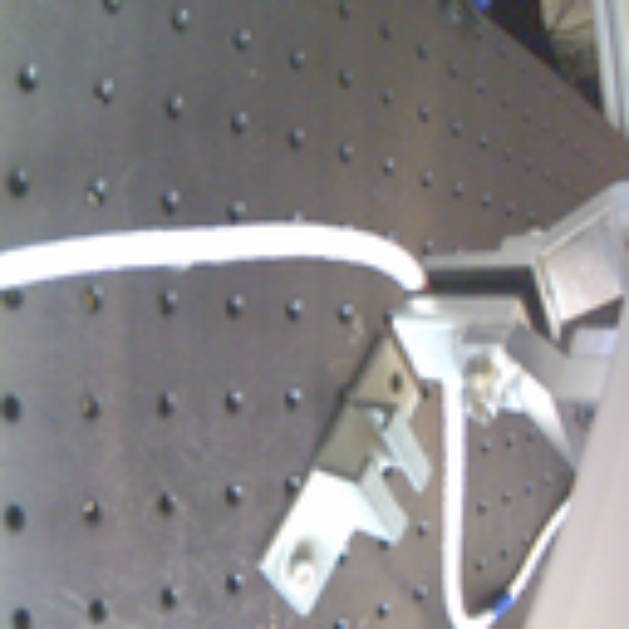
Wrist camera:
Input: Tell me how far into the scene pixel (x=56, y=282) sits, measured from the camera.
A) 14 cm B) 30 cm C) 6 cm D) 3 cm
Output: A
Input: Tell which is farther away: pixel (x=459, y=22) or pixel (x=56, y=366).
A) pixel (x=459, y=22) B) pixel (x=56, y=366)
Output: A
Input: what is distance of pixel (x=464, y=243) to the camera
A) 18 cm B) 25 cm
Output: B
